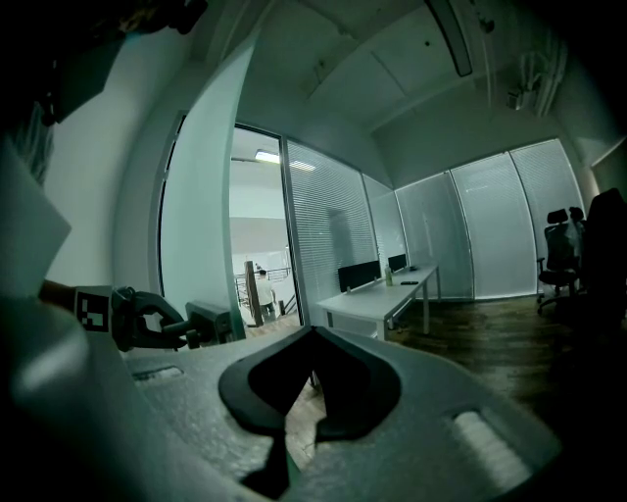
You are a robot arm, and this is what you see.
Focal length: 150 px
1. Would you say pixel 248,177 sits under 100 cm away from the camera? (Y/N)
N
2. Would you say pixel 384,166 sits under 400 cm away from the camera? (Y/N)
Y
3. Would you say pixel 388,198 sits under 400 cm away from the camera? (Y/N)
Y
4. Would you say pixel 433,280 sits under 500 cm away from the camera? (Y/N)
Y
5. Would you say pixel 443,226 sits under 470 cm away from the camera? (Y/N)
Y
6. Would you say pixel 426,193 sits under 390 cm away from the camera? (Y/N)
Y
